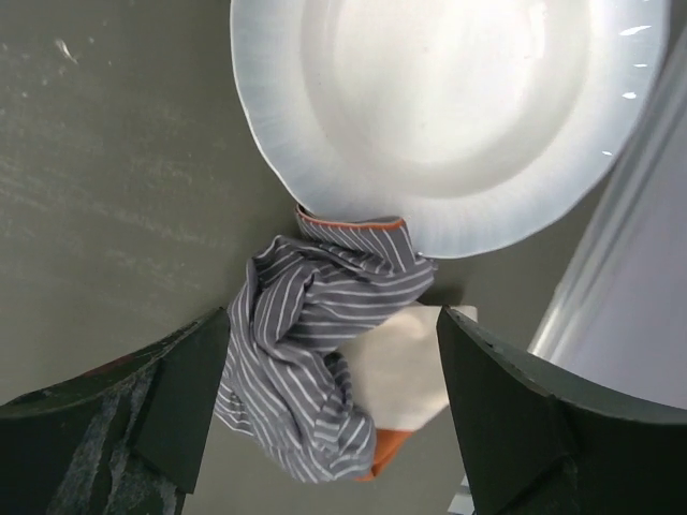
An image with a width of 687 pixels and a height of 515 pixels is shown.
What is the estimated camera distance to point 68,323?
10.30 inches

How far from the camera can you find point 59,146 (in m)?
0.232

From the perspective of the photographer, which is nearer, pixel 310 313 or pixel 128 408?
pixel 128 408

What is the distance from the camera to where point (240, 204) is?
0.250 meters

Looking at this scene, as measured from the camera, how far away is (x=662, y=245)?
0.285m

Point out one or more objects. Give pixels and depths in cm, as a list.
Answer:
- grey white-striped underwear [312,323]: 21.3 cm

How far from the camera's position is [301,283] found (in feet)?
0.676

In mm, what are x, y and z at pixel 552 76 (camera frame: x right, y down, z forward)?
(113, -100, 225)

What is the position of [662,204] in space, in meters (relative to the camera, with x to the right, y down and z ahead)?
(0.219, -0.039, 0.285)

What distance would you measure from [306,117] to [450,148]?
3.31 inches

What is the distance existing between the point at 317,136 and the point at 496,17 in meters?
0.115

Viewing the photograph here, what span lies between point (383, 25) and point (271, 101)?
0.075 metres

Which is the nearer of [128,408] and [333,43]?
[128,408]

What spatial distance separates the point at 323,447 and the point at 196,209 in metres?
0.151

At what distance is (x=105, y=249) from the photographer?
0.250 m

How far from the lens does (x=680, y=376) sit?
10.37 inches

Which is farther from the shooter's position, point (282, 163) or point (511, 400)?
point (282, 163)

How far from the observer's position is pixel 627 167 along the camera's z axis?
0.912ft
